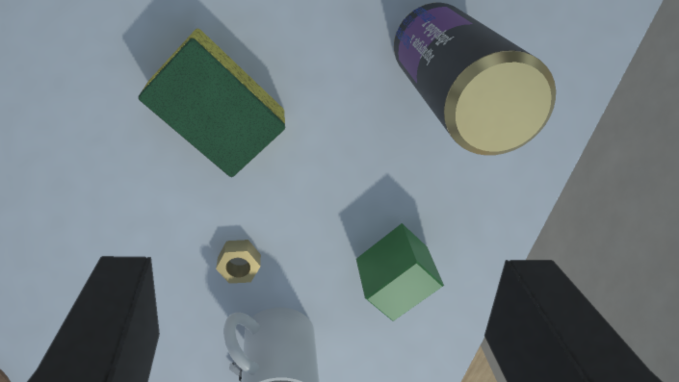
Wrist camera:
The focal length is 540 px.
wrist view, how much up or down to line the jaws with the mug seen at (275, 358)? 10.0in down
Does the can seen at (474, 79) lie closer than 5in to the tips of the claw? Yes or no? No
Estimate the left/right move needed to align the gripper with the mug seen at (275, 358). 0.3in left
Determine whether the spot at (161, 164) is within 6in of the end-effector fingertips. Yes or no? No
